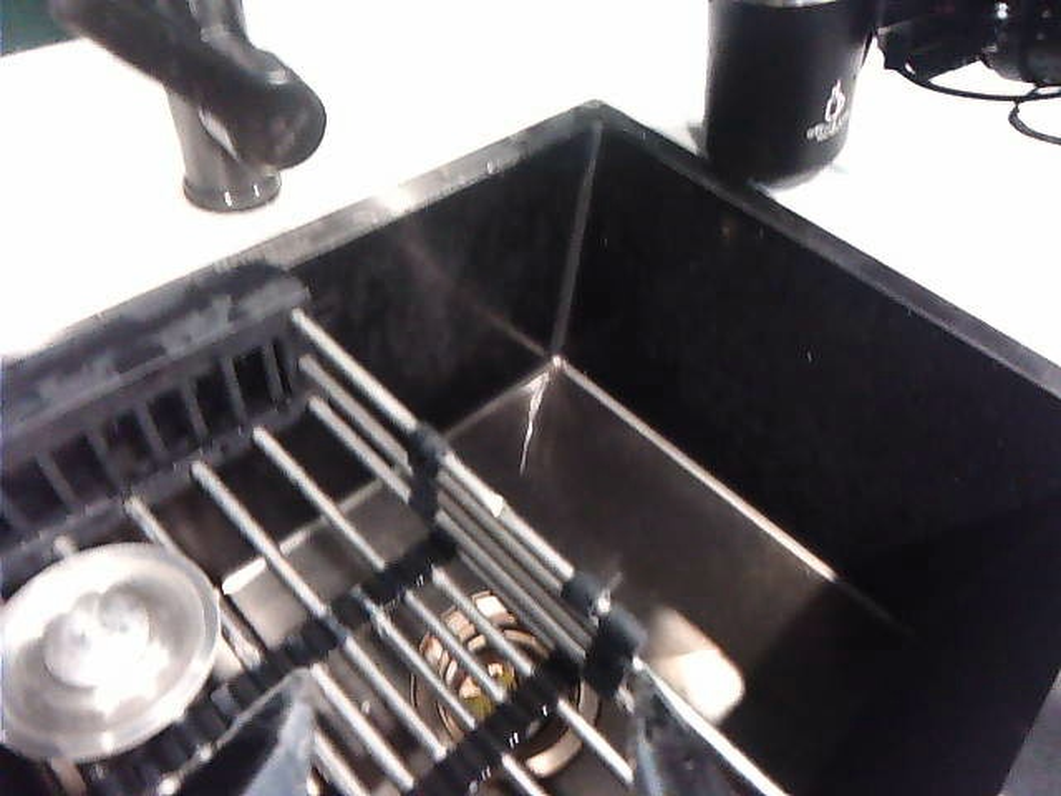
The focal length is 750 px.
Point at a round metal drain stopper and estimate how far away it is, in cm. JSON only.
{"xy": [103, 647], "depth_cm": 28.6}
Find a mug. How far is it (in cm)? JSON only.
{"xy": [783, 85], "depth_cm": 40.6}
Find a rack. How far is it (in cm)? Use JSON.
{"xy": [415, 564], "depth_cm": 34.4}
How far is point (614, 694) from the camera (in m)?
0.302
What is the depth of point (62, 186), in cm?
38.4
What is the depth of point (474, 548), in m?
0.333
